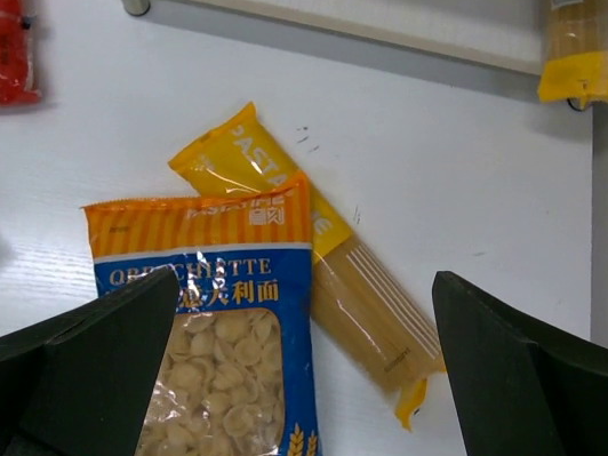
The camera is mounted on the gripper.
Operator: Camera-to-spot at (326, 377) range? Give it in centimetres.
Robot: 38.0 centimetres
Operator: Camera-to-blue-and-orange bag at (225, 378) range? Give it in centimetres.
Robot: 33.4 centimetres
Operator: Camera-to-counter at (464, 207) range? Give it in centimetres.
Robot: 42.0 centimetres
Operator: Camera-to-spot at (188, 96) range? Give it in centimetres.
Robot: 42.4 centimetres
